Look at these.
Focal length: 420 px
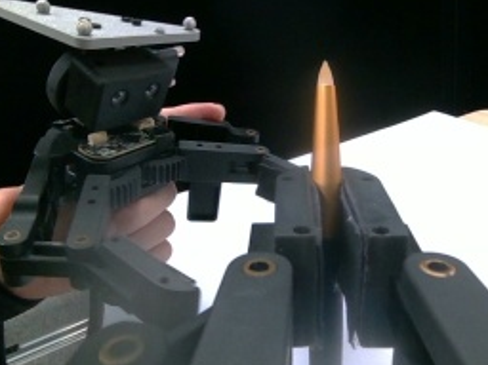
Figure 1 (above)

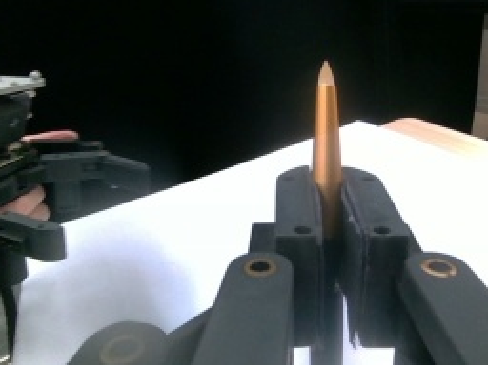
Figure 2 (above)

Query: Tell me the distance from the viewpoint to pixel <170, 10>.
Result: 1147 mm
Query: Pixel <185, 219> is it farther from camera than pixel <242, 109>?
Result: no
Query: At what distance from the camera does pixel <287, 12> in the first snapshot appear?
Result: 1154 mm
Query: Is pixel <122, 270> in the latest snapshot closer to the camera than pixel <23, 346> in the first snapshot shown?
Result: yes
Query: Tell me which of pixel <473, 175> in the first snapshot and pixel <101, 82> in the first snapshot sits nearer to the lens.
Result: pixel <101, 82> in the first snapshot
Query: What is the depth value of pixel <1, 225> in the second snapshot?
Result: 245 mm
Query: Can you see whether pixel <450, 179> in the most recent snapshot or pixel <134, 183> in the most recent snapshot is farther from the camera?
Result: pixel <450, 179> in the most recent snapshot
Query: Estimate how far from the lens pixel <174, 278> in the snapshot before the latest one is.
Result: 134 mm
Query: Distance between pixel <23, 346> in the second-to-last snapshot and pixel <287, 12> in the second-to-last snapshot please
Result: 1300 mm
